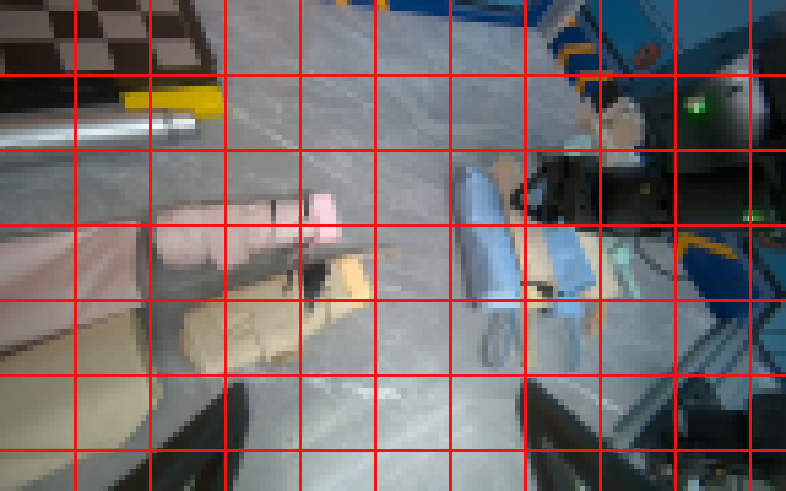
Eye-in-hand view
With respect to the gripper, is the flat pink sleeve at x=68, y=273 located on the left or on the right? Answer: Left.
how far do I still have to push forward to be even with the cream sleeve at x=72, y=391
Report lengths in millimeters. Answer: About 62 mm.
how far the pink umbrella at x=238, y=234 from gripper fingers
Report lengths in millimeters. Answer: About 209 mm.
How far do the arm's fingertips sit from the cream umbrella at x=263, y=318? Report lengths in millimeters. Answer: About 166 mm.
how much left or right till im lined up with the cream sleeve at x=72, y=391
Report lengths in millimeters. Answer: Left: 213 mm.
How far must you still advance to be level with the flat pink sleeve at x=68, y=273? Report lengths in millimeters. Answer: About 116 mm.
